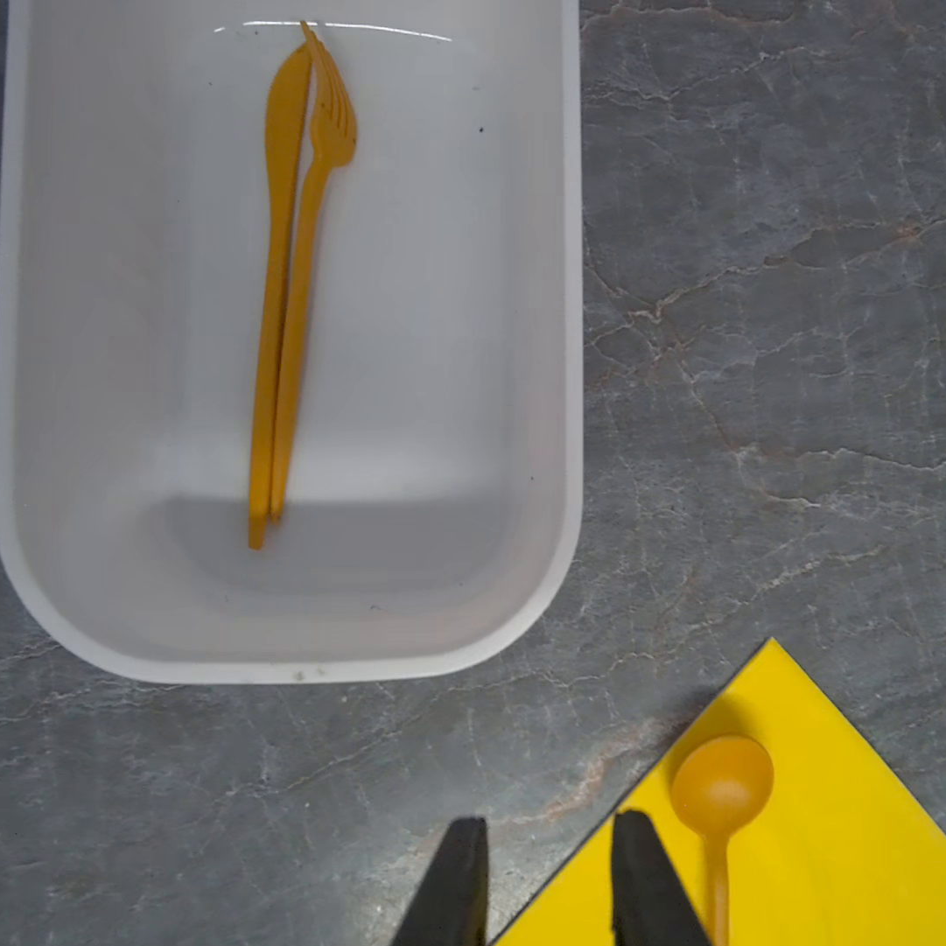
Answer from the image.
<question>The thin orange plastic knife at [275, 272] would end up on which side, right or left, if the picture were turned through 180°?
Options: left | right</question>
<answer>right</answer>
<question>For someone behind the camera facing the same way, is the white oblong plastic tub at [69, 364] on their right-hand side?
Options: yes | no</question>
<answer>no</answer>
